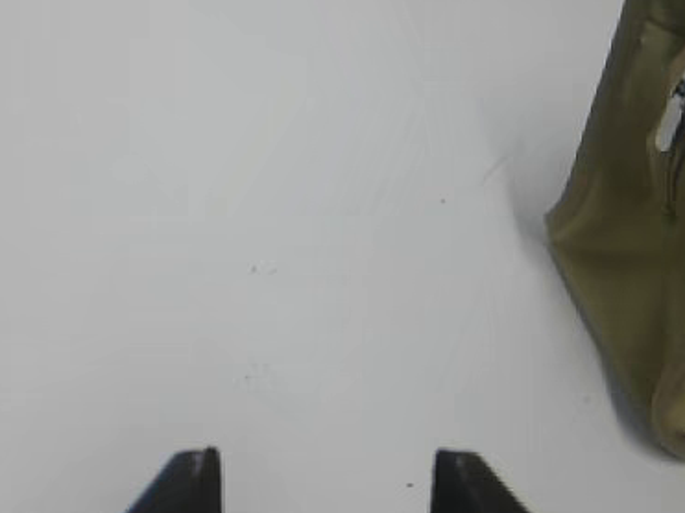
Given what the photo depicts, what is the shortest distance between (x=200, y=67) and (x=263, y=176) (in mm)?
113

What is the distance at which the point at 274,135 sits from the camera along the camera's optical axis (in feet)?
1.768

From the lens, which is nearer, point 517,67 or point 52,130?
point 52,130

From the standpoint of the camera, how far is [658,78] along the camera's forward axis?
1.285 ft

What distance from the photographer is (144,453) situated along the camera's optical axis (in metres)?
0.384

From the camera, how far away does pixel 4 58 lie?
1.883 feet

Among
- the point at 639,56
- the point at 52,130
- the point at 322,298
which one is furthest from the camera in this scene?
the point at 52,130

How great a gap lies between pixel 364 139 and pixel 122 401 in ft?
0.737

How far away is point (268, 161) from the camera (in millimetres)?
523

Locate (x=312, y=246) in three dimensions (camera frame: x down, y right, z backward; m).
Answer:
(-0.005, -0.016, -0.477)

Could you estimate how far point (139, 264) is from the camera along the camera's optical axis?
1.505ft

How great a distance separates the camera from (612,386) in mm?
427

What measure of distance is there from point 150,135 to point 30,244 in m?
0.105

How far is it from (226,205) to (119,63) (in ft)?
0.494

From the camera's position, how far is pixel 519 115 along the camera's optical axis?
56.8cm

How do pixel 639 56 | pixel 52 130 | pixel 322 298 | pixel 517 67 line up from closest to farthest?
pixel 639 56, pixel 322 298, pixel 52 130, pixel 517 67

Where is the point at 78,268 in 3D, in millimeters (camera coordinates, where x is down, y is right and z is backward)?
(6, -133, -454)

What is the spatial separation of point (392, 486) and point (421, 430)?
31 mm

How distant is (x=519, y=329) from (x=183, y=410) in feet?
0.549

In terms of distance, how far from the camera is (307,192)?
0.506m

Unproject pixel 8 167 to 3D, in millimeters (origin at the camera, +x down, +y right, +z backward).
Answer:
(-50, -187, -503)

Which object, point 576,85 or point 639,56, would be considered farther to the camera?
point 576,85
